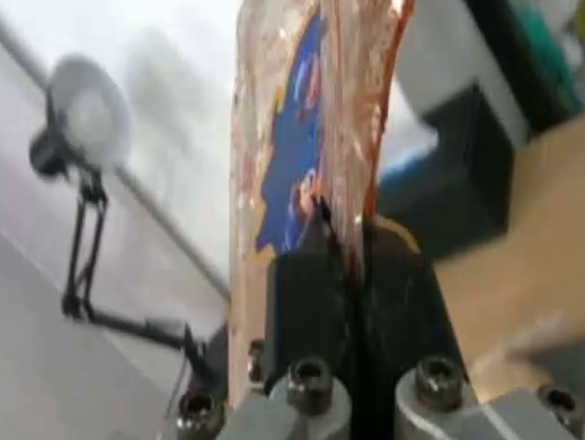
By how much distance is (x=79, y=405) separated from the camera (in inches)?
48.53

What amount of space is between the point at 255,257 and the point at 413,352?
74 mm

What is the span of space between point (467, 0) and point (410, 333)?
734 mm

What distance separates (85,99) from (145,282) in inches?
18.38

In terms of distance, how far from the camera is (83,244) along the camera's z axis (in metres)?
0.916

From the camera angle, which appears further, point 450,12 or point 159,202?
point 159,202

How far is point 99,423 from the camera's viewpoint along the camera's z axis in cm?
125.5

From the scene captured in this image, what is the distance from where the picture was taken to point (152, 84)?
0.889 metres

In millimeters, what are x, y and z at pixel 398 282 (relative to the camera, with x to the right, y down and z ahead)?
(22, 10, 116)

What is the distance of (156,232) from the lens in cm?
106.6

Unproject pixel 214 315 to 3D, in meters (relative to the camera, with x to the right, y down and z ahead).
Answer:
(-0.165, 0.152, 1.155)

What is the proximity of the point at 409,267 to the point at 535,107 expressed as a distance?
2.548 ft

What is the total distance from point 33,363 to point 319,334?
1.245 meters

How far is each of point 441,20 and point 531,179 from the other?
0.776 ft

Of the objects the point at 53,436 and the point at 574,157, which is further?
the point at 53,436

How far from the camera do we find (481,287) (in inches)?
24.58

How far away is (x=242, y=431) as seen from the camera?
0.261 feet

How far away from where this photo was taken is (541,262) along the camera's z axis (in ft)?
1.902

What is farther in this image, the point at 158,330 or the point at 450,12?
the point at 158,330

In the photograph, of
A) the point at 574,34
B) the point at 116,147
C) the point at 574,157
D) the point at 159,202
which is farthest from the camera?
the point at 159,202

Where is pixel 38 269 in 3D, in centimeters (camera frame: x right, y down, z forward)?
(-59.0, 8.7, 126.7)

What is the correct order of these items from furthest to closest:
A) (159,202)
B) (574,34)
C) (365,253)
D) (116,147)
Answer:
(159,202) → (574,34) → (116,147) → (365,253)

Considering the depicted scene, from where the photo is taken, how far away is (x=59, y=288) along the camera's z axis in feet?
4.232
